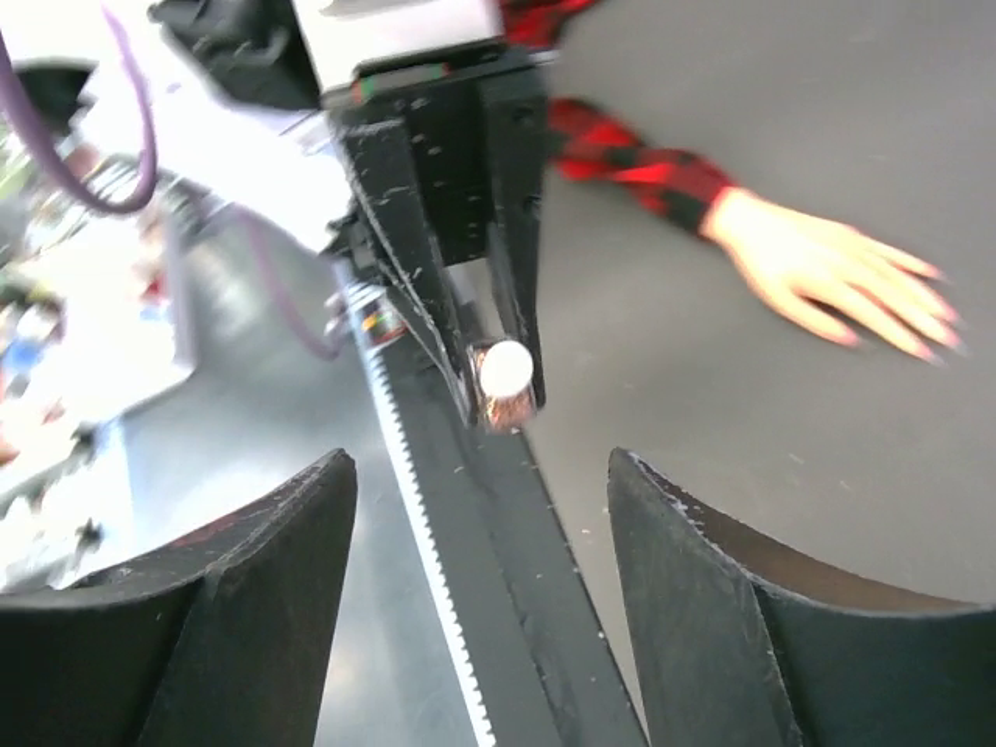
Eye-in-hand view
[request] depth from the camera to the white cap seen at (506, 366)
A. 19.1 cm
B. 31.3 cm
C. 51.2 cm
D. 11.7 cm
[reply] A
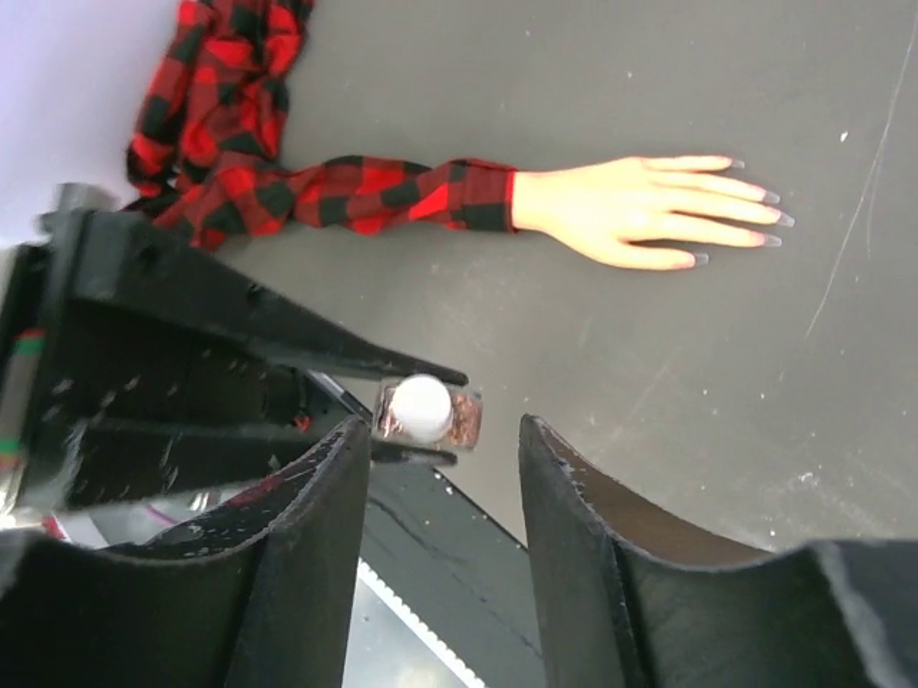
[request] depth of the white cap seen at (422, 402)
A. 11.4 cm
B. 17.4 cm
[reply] B
